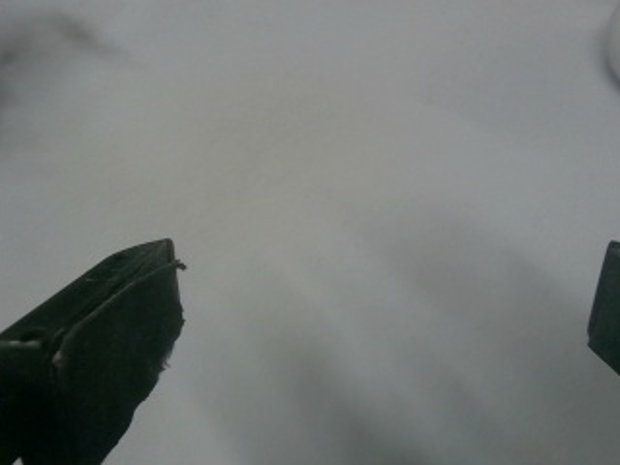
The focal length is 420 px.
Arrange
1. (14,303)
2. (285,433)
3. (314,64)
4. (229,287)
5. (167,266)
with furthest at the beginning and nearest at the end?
1. (314,64)
2. (14,303)
3. (229,287)
4. (285,433)
5. (167,266)

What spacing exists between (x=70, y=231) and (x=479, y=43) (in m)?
0.245

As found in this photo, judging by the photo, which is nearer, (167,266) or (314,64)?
(167,266)

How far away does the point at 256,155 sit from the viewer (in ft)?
0.725

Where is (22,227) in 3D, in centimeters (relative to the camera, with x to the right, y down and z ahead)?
(-14.9, -0.3, 22.9)

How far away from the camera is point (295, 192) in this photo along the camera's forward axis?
199mm

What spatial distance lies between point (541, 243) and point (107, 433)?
150 mm

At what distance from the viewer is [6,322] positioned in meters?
0.191

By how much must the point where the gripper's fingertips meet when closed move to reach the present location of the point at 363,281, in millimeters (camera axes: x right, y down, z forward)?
(4, 13, 51)

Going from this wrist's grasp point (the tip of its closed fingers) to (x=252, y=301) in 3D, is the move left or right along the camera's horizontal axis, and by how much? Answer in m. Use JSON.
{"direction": "left", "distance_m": 0.039}

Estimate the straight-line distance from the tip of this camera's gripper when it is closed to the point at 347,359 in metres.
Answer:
0.051

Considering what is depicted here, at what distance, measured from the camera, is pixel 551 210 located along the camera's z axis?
0.161 metres

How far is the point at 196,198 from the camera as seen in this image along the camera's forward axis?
0.212m

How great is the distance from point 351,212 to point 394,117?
0.211 feet

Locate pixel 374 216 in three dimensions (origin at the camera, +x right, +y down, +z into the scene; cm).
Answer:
(2.8, -0.7, 18.0)

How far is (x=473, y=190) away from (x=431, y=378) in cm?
8.3

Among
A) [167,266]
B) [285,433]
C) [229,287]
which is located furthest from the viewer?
[229,287]

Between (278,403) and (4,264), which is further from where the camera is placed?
(4,264)

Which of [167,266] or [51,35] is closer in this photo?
[167,266]

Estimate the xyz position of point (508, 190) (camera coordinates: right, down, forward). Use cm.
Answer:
(8.4, -1.8, 17.1)

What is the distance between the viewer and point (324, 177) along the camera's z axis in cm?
20.1

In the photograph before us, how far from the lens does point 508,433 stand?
0.120 m

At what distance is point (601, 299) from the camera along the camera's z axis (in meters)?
0.079

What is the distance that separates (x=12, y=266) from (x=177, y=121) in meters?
0.114

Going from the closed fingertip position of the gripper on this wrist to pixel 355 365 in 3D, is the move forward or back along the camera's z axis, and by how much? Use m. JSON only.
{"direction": "forward", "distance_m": 0.032}

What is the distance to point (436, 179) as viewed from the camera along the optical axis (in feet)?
0.603

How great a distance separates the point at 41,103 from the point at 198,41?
0.117 metres
